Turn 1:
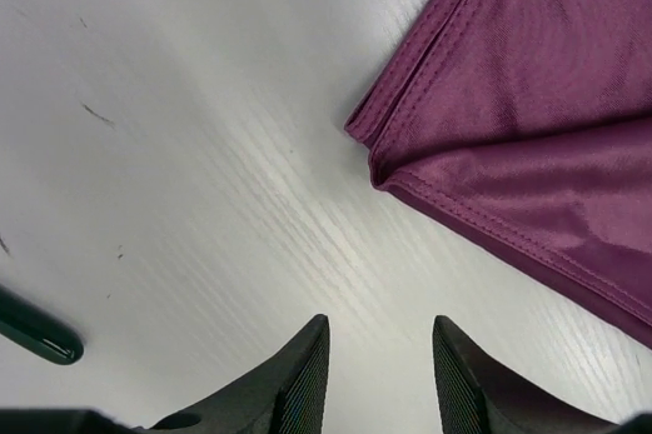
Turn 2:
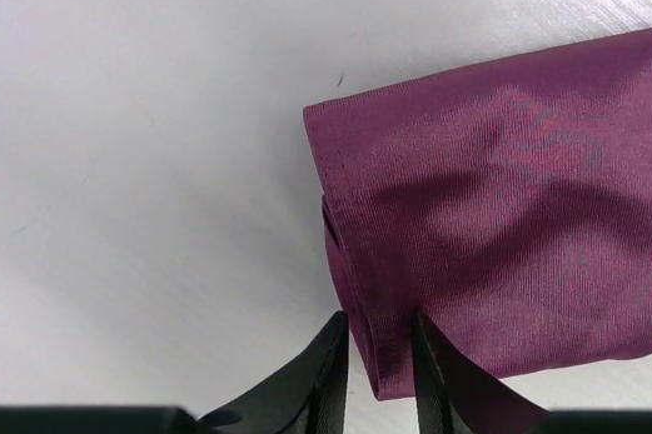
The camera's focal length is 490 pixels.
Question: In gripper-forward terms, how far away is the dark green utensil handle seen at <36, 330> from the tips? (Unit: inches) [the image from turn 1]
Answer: Approximately 1.1 inches.

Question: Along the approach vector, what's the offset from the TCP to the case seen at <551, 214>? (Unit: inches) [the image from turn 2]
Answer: Approximately 0.6 inches.

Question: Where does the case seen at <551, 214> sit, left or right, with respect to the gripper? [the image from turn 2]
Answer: Right.

